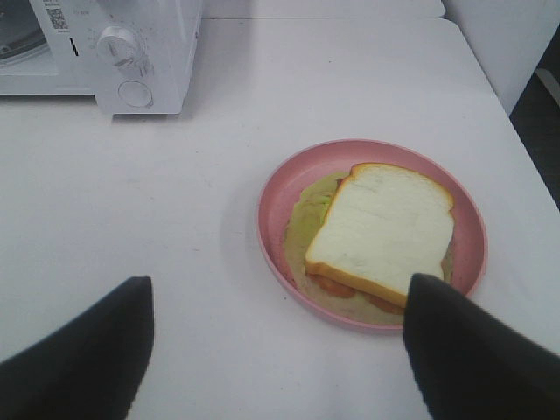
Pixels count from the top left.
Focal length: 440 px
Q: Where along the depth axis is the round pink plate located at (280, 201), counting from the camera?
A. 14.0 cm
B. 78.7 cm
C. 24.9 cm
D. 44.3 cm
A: D
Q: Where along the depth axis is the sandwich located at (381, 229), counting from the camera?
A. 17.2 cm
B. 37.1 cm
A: B
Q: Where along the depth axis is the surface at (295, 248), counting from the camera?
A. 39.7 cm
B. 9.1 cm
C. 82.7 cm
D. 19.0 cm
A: A
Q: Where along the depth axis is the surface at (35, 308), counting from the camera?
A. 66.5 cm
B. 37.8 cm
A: B
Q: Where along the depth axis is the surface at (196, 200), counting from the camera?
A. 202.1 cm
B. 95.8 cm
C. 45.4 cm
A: C
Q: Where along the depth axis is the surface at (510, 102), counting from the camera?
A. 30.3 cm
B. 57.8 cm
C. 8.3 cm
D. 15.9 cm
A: B
